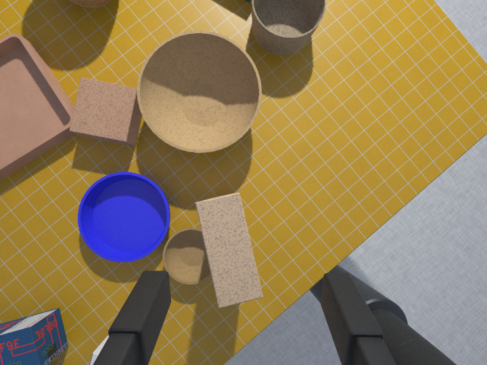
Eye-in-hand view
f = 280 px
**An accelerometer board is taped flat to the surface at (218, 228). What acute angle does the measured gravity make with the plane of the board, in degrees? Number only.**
90

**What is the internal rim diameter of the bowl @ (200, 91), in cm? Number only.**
16

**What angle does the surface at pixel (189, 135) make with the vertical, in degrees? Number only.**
52

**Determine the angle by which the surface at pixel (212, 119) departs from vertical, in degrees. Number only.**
90

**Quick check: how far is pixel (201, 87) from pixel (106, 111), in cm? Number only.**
14

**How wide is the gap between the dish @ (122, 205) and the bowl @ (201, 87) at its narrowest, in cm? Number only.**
6

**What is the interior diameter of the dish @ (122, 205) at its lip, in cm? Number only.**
12

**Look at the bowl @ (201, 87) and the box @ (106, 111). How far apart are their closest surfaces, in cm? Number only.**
1

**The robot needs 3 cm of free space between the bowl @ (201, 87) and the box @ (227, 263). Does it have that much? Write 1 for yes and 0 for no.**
1

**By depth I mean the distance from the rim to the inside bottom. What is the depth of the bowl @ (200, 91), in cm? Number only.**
6

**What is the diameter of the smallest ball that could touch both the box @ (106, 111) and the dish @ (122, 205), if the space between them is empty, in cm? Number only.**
4

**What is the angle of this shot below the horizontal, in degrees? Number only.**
86

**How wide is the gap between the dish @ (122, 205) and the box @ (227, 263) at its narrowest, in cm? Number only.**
6

